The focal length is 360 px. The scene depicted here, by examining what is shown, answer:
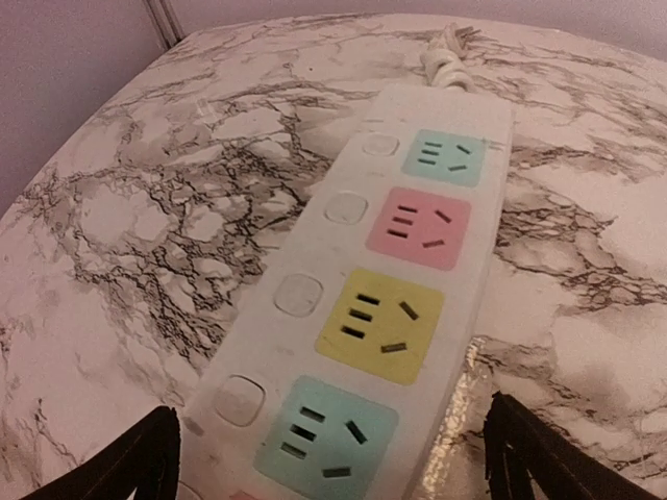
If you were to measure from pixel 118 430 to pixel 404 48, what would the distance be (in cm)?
35.2

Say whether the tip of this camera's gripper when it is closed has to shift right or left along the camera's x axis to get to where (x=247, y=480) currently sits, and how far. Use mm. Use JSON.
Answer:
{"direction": "left", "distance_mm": 24}

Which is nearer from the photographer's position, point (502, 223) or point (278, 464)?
point (278, 464)

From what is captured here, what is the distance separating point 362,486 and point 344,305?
5.8 centimetres

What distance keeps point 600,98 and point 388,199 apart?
0.734 ft

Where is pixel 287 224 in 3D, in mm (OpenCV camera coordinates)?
(-20, -12, 187)

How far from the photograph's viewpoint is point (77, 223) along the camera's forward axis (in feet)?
0.760

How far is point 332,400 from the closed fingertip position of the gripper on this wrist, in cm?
1.0

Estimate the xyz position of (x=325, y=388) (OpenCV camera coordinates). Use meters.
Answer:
(0.000, 0.042, 0.103)

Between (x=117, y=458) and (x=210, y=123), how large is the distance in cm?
25.8

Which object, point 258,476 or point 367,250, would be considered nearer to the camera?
point 258,476

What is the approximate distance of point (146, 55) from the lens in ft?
1.605

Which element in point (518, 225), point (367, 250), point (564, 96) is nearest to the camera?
point (367, 250)

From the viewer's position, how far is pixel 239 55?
1.152 feet

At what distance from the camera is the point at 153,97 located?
33.7cm

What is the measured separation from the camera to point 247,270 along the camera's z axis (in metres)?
0.174

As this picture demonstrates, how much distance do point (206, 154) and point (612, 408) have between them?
27.5 centimetres

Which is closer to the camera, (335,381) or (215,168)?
(335,381)

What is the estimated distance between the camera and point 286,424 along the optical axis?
0.099 metres

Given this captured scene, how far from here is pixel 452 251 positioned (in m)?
0.123

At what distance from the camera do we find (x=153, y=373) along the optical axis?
0.487ft

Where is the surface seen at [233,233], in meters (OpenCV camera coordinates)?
(-0.049, -0.007, 0.190)

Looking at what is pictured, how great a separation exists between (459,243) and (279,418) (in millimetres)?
85

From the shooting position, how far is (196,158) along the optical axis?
0.792 ft

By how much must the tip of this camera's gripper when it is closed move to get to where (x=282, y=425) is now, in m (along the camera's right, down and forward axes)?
(-0.014, 0.001, 0.005)

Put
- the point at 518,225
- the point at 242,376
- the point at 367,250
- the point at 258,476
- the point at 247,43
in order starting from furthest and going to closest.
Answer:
1. the point at 247,43
2. the point at 518,225
3. the point at 367,250
4. the point at 242,376
5. the point at 258,476

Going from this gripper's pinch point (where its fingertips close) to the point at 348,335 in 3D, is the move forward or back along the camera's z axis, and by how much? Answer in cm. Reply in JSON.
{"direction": "forward", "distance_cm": 1.9}
